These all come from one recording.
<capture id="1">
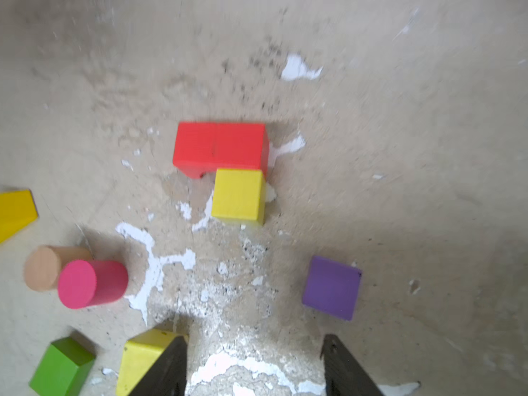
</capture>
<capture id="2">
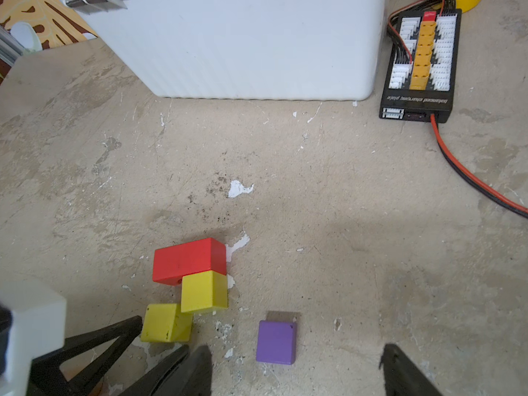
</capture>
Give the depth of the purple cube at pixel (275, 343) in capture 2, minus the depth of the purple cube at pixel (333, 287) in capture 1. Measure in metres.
0.057 m
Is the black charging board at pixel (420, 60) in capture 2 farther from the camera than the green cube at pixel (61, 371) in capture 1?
yes
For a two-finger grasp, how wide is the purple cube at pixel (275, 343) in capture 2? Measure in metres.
0.032 m
